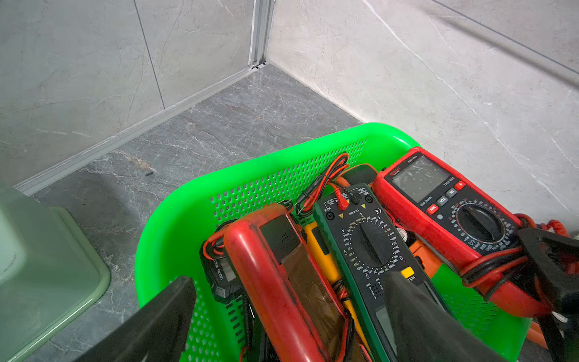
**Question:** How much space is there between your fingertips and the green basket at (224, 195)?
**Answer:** Around 14 centimetres

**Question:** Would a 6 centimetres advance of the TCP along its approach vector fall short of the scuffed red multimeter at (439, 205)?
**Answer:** Yes

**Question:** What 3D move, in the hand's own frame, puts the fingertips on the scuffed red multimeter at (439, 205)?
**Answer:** 17 centimetres right / 5 centimetres down / 13 centimetres forward

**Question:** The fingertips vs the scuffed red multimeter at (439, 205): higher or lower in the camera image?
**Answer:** Lower

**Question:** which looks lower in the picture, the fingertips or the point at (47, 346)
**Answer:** The point at (47, 346)

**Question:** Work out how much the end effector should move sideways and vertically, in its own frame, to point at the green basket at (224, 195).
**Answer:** 7 centimetres left / 3 centimetres down

